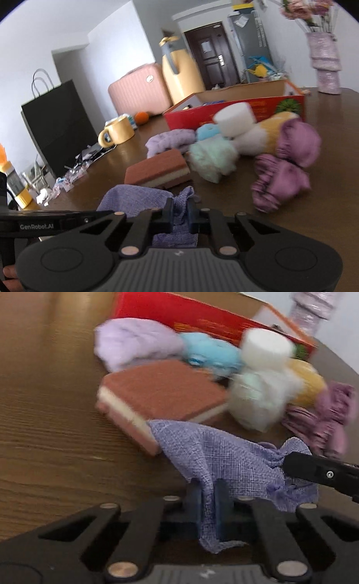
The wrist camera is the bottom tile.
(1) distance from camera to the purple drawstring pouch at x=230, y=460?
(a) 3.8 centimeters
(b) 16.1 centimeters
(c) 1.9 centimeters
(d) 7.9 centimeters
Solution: b
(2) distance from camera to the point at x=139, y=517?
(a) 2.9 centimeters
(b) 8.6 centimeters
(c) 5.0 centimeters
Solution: b
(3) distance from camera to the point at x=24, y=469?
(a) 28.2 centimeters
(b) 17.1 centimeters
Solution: b
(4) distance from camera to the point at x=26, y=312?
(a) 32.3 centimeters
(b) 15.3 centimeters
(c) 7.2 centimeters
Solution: a
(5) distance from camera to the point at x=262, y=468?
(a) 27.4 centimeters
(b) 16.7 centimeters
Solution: b
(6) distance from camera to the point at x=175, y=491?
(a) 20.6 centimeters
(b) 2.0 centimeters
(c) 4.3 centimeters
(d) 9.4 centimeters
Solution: a
